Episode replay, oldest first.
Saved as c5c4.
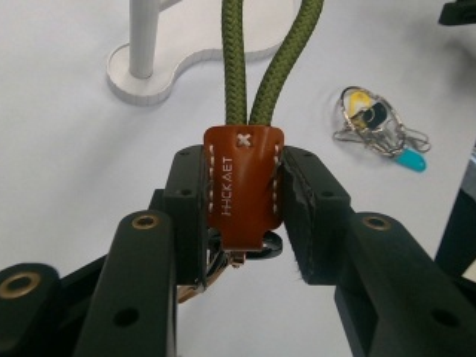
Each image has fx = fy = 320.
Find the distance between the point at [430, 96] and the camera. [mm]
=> 409
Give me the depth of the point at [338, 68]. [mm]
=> 373
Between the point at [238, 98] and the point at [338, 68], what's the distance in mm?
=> 312
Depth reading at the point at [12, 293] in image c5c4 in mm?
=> 55
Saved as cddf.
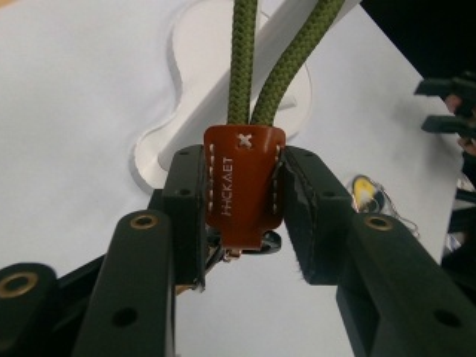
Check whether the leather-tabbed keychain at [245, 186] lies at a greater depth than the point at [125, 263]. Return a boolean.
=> true
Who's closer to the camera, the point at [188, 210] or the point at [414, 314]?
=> point at [414, 314]
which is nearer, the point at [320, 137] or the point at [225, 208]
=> point at [225, 208]
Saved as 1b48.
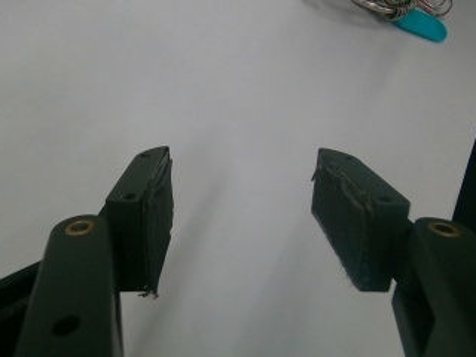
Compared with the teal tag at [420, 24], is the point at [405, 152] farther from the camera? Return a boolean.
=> false
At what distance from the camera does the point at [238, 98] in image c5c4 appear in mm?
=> 100
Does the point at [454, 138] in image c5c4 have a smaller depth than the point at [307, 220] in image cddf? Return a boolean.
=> false
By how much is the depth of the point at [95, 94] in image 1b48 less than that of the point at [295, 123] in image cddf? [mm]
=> 175
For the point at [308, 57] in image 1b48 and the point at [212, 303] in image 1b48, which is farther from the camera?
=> point at [308, 57] in image 1b48
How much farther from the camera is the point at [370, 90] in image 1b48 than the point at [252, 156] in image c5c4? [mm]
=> 121
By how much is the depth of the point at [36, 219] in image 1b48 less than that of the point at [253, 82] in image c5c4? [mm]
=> 189
